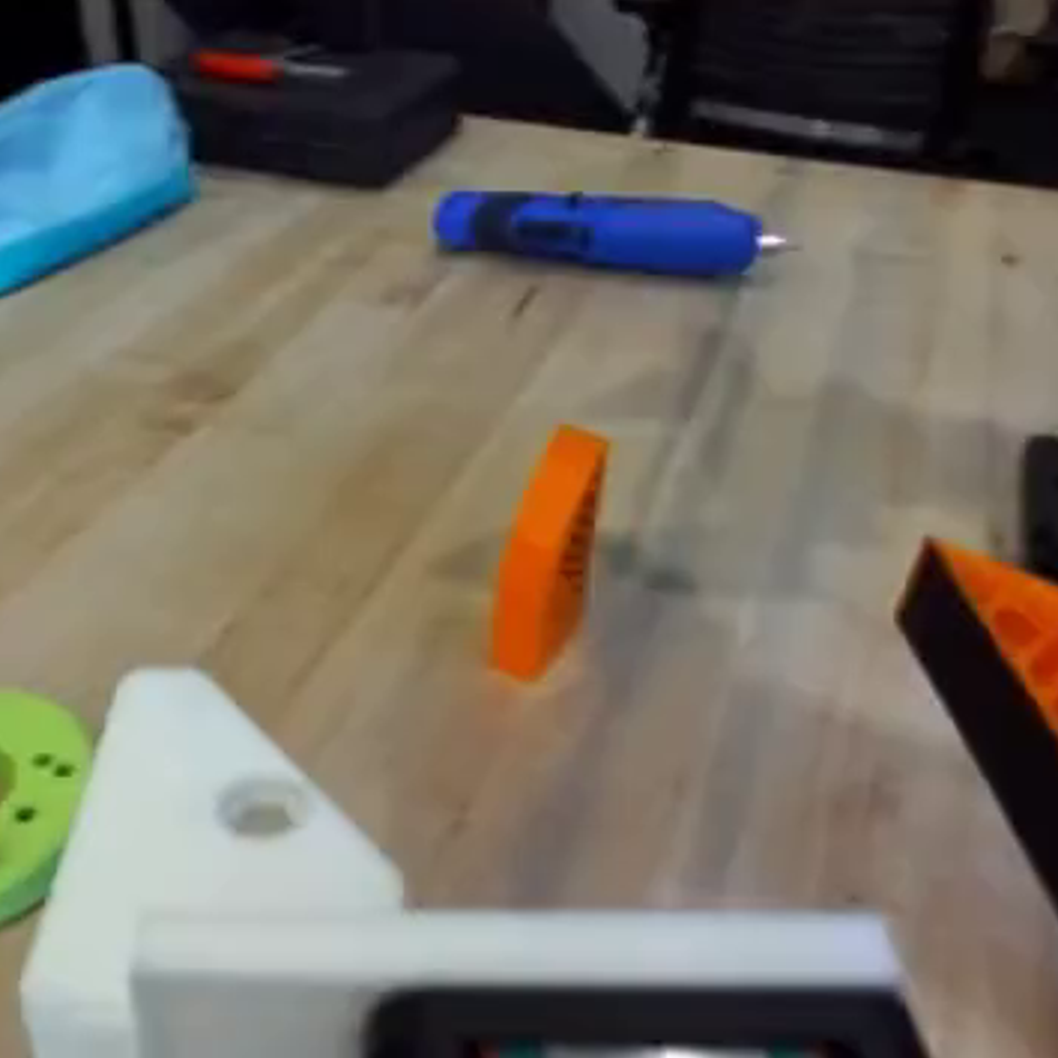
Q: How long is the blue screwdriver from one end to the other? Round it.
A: That's around 23 centimetres.
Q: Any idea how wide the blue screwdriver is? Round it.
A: Around 5 centimetres, I'd say.
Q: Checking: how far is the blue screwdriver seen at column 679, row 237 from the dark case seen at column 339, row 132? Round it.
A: Close to 27 centimetres.
